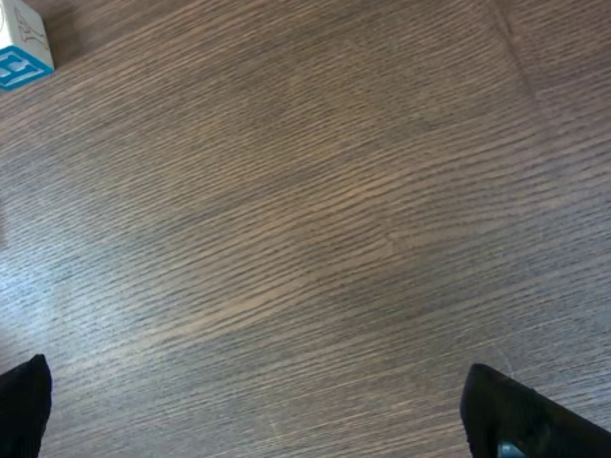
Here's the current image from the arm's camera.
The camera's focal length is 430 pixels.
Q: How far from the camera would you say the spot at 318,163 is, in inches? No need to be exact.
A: roughly 8 inches
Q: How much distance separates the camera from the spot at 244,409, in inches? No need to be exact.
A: roughly 8 inches
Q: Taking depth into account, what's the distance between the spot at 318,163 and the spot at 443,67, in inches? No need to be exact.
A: roughly 3 inches
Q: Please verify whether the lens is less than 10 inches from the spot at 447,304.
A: yes
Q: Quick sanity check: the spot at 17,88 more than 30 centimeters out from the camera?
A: no
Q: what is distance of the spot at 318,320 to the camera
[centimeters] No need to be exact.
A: roughly 19 centimeters
